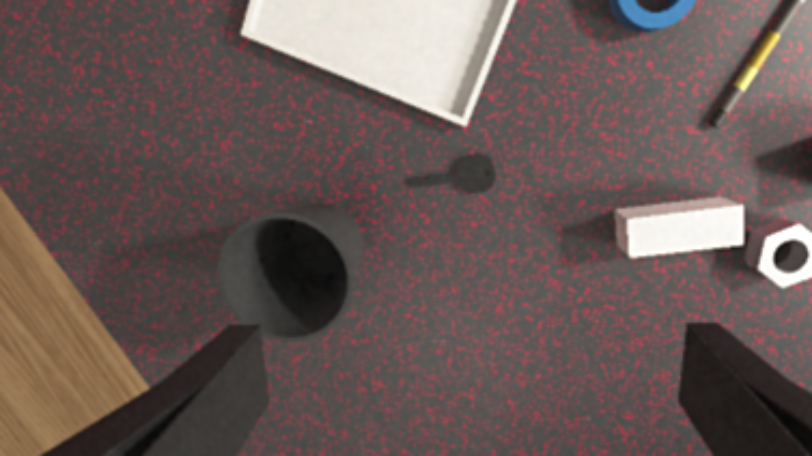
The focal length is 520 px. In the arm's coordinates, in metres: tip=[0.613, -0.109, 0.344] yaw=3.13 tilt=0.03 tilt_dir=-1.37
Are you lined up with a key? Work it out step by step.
Key: pixel (464, 175)
Going straight down, the gripper lands at: (473, 183)
Error right in the picture ~ -0.007 m
Error up in the picture ~ 0.005 m
Picture right, in the arm's axes = (cos(yaw), sin(yaw)) = (cos(3.13), sin(3.13)) = (-1.000, 0.012)
Picture up, in the arm's axes = (-sin(yaw), cos(yaw)) = (-0.012, -1.000)
Move = error right * picture right + error up * picture up = -0.007 * (-1.000, 0.012) + 0.005 * (-0.012, -1.000) = (0.007, -0.005) m
Goal = tip + move = (0.613, -0.109) + (0.007, -0.005) = (0.620, -0.114) m
Length of the move = sqrt(0.007**2 + (-0.005)**2) = 0.009 m
Lined up (within 0.02 m)? 0.009 < 0.02, so yes
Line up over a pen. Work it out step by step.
Pen: pixel (761, 52)
Going straight down, the gripper lands at: (473, 183)
Error right in the picture ~ 0.184 m
Error up in the picture ~ 0.083 m
Picture right, in the arm's axes = (cos(yaw), sin(yaw)) = (cos(3.13), sin(3.13)) = (-1.000, 0.012)
Picture up, in the arm's axes = (-sin(yaw), cos(yaw)) = (-0.012, -1.000)
Move = error right * picture right + error up * picture up = 0.184 * (-1.000, 0.012) + 0.083 * (-0.012, -1.000) = (-0.185, -0.081) m
Goal = tip + move = (0.613, -0.109) + (-0.185, -0.081) = (0.428, -0.190) m
Length of the move = sqrt((-0.185)**2 + (-0.081)**2) = 0.202 m
Lined up before moving (within 0.02 m)? 0.202 >= 0.02, so no
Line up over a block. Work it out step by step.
Block: pixel (679, 226)
Going straight down, the gripper lands at: (473, 183)
Error right in the picture ~ 0.132 m
Error up in the picture ~ -0.025 m
Picture right, in the arm's axes = (cos(yaw), sin(yaw)) = (cos(3.13), sin(3.13)) = (-1.000, 0.012)
Picture up, in the arm's axes = (-sin(yaw), cos(yaw)) = (-0.012, -1.000)
Move = error right * picture right + error up * picture up = 0.132 * (-1.000, 0.012) + (-0.025) * (-0.012, -1.000) = (-0.132, 0.027) m
Goal = tip + move = (0.613, -0.109) + (-0.132, 0.027) = (0.481, -0.082) m
Length of the move = sqrt((-0.132)**2 + 0.027**2) = 0.135 m
Lined up before moving (within 0.02 m)? 0.135 >= 0.02, so no
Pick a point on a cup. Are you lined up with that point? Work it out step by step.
Cup: pixel (291, 272)
Going straight down, the gripper lands at: (473, 183)
Error right in the picture ~ -0.126 m
Error up in the picture ~ -0.058 m
Picture right, in the arm's axes = (cos(yaw), sin(yaw)) = (cos(3.13), sin(3.13)) = (-1.000, 0.012)
Picture up, in the arm's axes = (-sin(yaw), cos(yaw)) = (-0.012, -1.000)
Move = error right * picture right + error up * picture up = -0.126 * (-1.000, 0.012) + (-0.058) * (-0.012, -1.000) = (0.127, 0.056) m
Goal = tip + move = (0.613, -0.109) + (0.127, 0.056) = (0.740, -0.053) m
Length of the move = sqrt(0.127**2 + 0.056**2) = 0.139 m
Lined up (within 0.02 m)? 0.139 >= 0.02, so no
